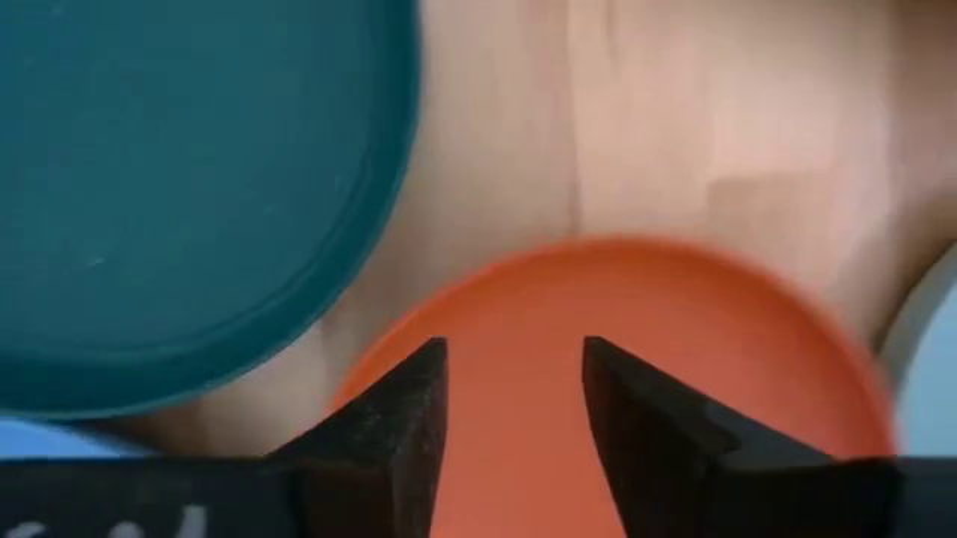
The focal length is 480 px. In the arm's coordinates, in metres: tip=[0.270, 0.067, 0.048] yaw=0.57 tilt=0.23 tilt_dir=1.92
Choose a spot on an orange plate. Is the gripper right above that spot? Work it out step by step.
Orange plate: at (685, 307)
Spot straight below the gripper: (498, 304)
Offset right in the image ≈ 0.068 m
Offset up in the image ≈ -0.003 m
Image right, in the arm's axes = (cos(yaw), sin(yaw)) = (cos(0.57), sin(0.57)) = (0.842, 0.540)
Image up, in the arm's axes = (-sin(yaw), cos(yaw)) = (-0.540, 0.842)
Move = offset right × image right + offset up × image up = 0.068 × (0.842, 0.540) + (-0.003) × (-0.540, 0.842) = (0.059, 0.034) m
New position = tip + move = (0.270, 0.067) + (0.059, 0.034) = (0.329, 0.101) m
Length of the move = √(0.059² + 0.034²) = 0.068 m
Lined up (within 0.02 m)? 0.068 ≥ 0.02, so no
